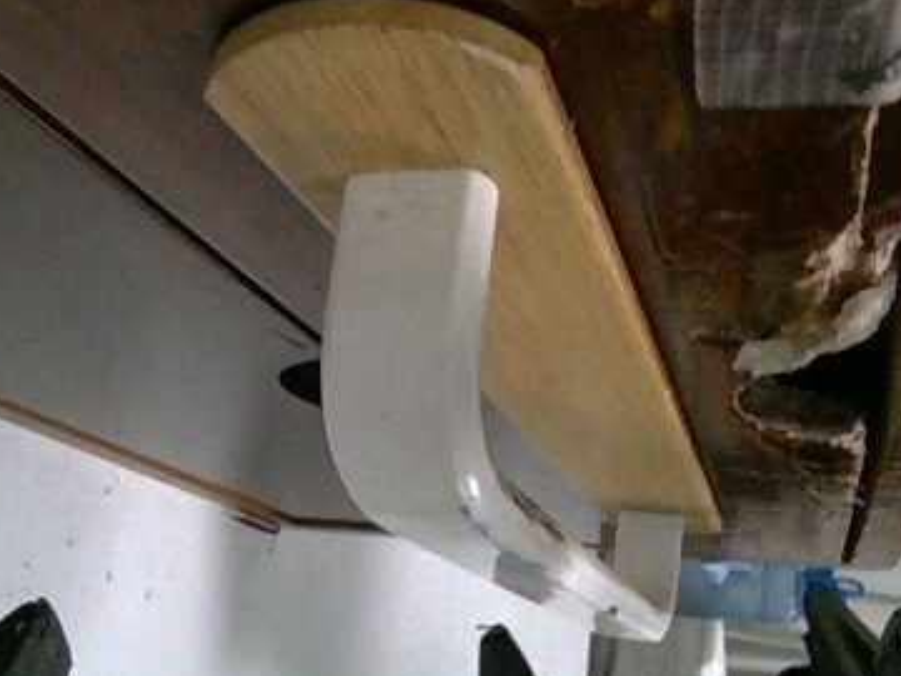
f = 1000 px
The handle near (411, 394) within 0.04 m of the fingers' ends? yes
